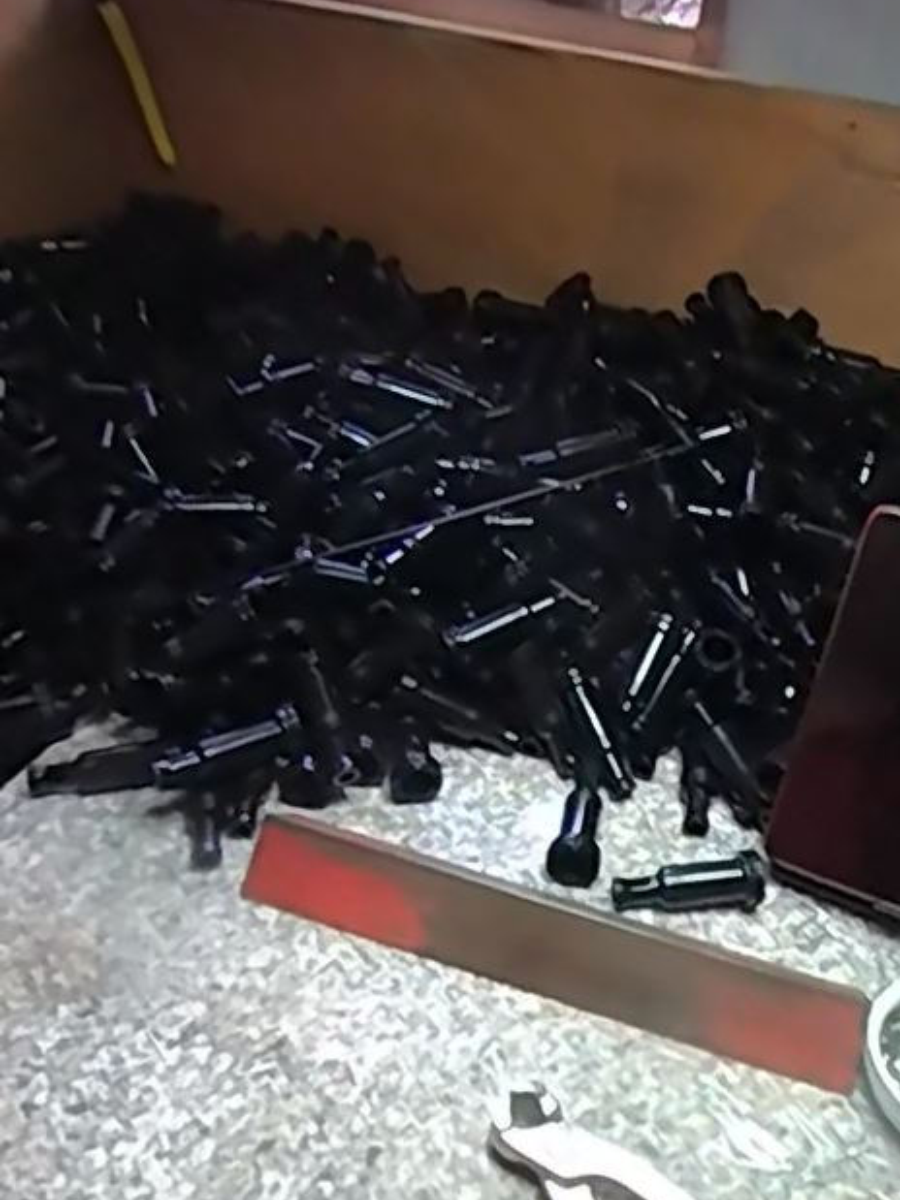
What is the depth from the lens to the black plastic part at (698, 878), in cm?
49.5
